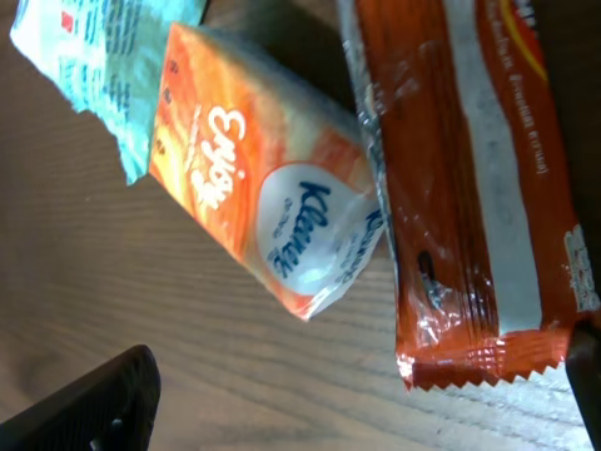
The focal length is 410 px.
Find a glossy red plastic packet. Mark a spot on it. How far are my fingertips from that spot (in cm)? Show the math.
Where the fingertips would meet: at (349, 373), depth: about 9.5 cm
Glossy red plastic packet: at (458, 120), depth: about 8.0 cm
Ahead = object depth - fingertip depth = 8.0 - 9.5 = -1.5 cm
Right of the fingertips: about 2.1 cm
Down from the fingertips: about -5.5 cm
Straight-line distance = sqrt(ahead^2 + right^2 + down^2) = sqrt((-1.5)^2 + 2.1^2 + (-5.5)^2) = 6.1 cm
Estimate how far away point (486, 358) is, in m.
0.09
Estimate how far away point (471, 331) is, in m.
0.09
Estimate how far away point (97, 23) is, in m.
0.12
